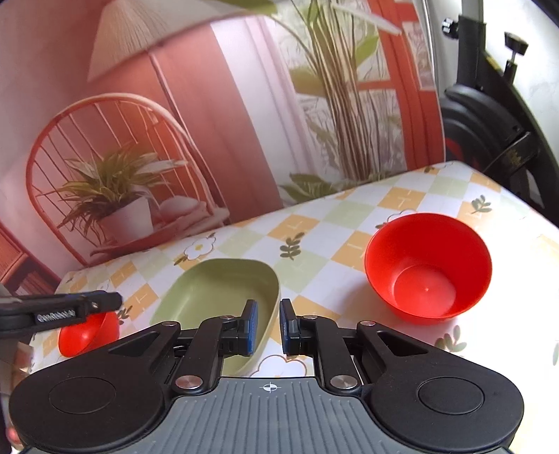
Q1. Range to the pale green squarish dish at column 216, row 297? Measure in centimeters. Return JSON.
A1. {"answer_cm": 29.9}

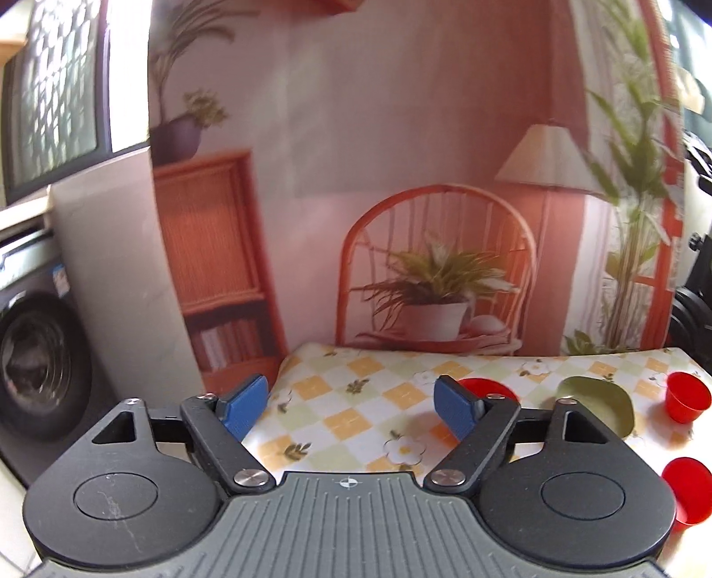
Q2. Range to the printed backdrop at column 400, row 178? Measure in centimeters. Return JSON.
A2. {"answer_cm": 55.4}

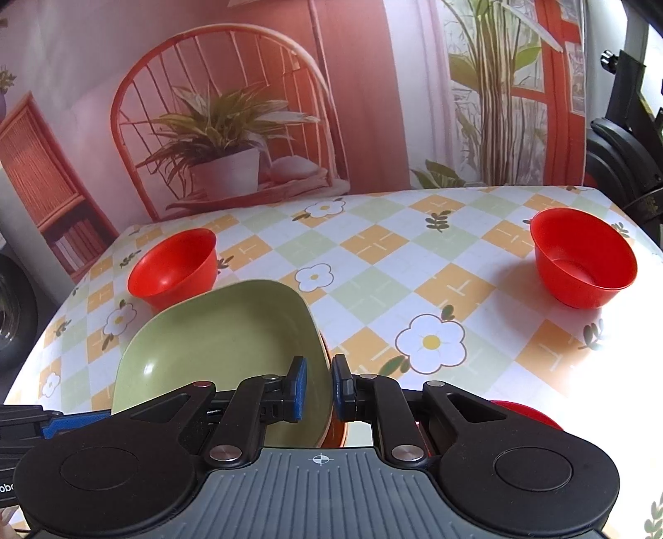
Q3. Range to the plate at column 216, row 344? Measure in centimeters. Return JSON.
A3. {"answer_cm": 19.9}

